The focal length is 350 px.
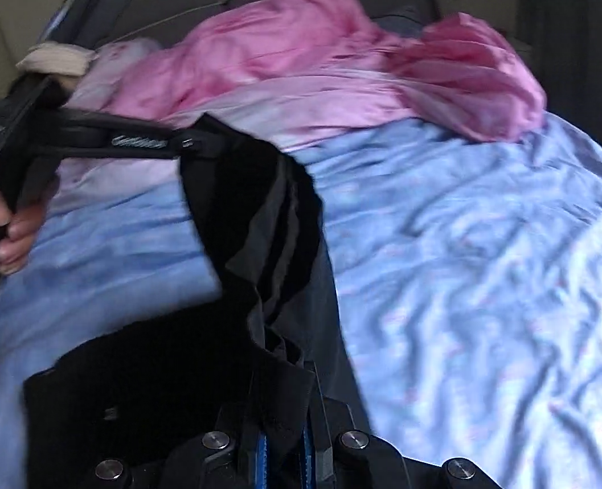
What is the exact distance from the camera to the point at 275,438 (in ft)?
0.27

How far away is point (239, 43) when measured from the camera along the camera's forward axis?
61.9 centimetres

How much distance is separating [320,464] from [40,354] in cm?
46.4

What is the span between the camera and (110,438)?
0.866ft

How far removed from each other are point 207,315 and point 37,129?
27.1 cm

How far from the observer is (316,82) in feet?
1.88

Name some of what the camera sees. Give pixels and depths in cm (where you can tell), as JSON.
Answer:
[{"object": "pants", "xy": [255, 225]}, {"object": "blue sheet", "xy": [505, 283], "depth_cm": 33.9}]

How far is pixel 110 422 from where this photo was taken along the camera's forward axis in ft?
0.90

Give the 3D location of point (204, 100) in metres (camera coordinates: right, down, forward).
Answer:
(-0.184, -0.284, 0.626)

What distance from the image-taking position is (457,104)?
0.53 m

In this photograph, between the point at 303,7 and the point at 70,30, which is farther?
the point at 303,7

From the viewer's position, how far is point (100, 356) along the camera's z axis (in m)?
0.33

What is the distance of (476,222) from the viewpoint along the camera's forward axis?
1.328 feet

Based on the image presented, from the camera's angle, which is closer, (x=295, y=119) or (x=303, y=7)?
(x=295, y=119)

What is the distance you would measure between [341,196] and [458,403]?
0.910ft

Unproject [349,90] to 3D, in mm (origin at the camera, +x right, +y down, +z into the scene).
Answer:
(84, -261, 552)

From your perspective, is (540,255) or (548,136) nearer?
(540,255)

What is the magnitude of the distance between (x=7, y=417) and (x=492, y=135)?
0.85 m
